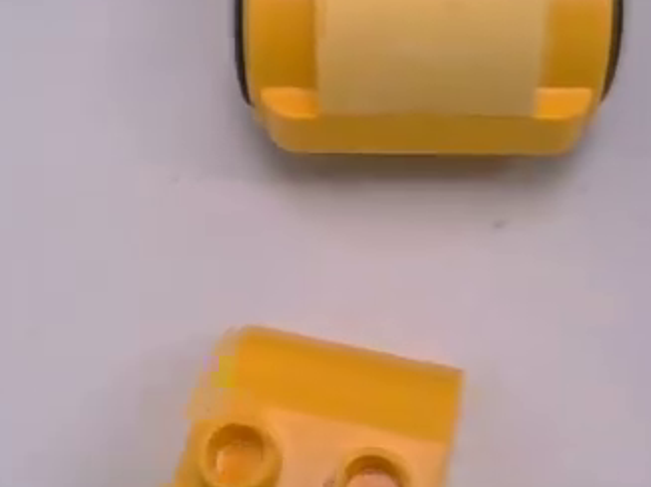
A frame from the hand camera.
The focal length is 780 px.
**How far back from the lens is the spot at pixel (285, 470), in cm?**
Approximately 8.9 cm

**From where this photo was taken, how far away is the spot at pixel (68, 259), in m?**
Approximately 0.132 m

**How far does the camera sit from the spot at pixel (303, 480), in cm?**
Approximately 8.8 cm

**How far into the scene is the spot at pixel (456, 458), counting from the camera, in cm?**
Approximately 11.1 cm

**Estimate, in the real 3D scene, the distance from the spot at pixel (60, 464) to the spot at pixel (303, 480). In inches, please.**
Approximately 1.8 in

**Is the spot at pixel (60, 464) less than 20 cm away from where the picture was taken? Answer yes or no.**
Yes

